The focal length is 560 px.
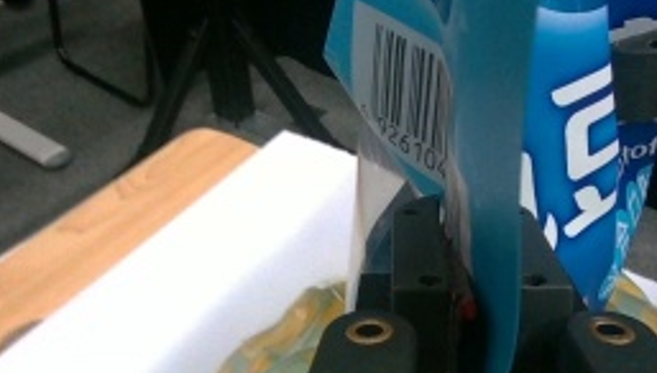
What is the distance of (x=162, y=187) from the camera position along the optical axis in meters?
0.495

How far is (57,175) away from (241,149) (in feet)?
3.575

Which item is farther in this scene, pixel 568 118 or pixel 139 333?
pixel 139 333

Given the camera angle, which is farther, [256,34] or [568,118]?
[256,34]

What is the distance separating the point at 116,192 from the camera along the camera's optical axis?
49.2cm

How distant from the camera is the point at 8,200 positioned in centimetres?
139.3

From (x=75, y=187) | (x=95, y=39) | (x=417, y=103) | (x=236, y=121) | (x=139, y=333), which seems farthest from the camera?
(x=95, y=39)

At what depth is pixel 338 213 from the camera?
441mm

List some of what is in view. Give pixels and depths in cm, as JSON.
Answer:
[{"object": "barcode label", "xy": [407, 80], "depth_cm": 11.4}]

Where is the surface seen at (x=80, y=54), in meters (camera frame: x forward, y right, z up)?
(1.878, -0.759, 0.404)

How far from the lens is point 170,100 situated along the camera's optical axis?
4.769ft

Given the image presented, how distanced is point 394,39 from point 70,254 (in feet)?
1.283

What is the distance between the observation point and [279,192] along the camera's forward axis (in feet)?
1.505

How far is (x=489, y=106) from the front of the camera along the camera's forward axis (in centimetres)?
6.6

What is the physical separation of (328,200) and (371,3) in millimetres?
334

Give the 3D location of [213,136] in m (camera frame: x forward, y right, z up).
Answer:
(0.552, -0.107, 0.046)

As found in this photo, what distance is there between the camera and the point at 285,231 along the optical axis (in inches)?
16.79

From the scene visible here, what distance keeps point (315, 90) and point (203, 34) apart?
16.96 inches
